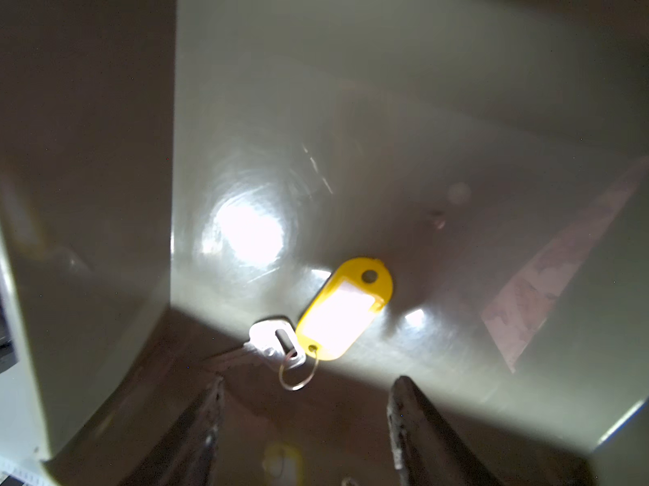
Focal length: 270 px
Seen from the camera, which is farther off, the point at 551,345 or the point at 407,137?
Answer:
the point at 551,345
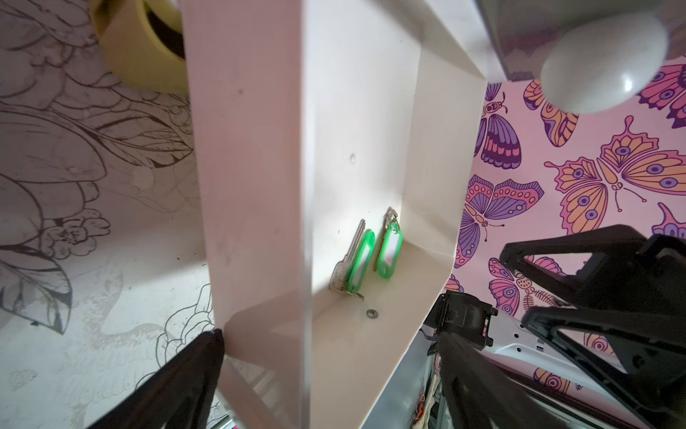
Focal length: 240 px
Seen from the camera, which is farther off, the point at 598,187 or the point at 378,242?
Answer:
the point at 598,187
